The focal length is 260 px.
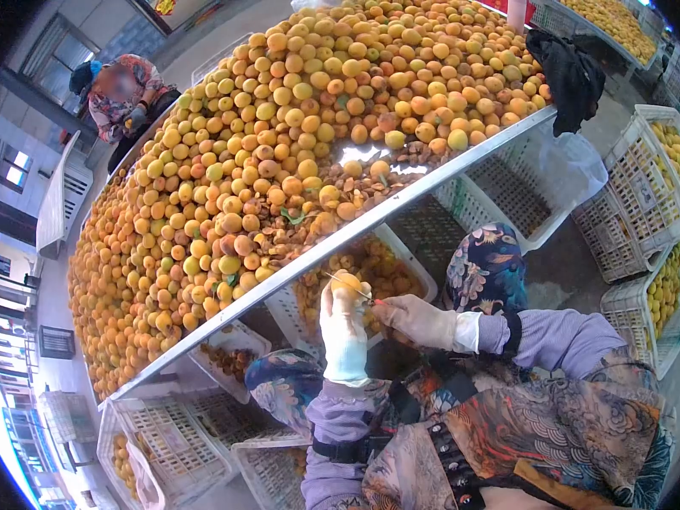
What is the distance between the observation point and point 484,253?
36.7 centimetres

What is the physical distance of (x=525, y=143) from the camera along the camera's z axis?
0.64m

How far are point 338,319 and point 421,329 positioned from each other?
0.11 metres

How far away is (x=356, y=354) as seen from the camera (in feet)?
1.11

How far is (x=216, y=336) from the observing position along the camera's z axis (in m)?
0.97

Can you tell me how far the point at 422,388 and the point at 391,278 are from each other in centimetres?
33.7

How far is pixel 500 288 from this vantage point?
13.90 inches

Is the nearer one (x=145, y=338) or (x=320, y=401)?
(x=320, y=401)

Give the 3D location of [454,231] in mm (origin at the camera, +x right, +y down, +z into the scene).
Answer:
(388, -81, 825)

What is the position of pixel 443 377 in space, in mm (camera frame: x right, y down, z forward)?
(165, 197, 362)

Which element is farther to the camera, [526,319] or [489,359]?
[489,359]

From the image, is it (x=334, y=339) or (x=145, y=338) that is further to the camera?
(x=145, y=338)

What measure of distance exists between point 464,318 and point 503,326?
56 mm

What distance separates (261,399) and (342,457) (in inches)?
7.10

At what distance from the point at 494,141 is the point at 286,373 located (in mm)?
579

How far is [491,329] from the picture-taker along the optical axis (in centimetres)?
28.6

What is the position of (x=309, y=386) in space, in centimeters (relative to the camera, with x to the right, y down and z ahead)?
(-5.4, 22.6, 40.7)

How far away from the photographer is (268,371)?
0.41m

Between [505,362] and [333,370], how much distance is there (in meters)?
0.28

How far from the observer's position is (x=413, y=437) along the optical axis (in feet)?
0.80

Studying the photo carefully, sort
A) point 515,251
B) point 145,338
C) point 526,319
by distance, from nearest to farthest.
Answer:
point 526,319, point 515,251, point 145,338

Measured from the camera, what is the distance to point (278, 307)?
26.24 inches

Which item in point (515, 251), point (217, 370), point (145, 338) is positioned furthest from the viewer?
point (217, 370)
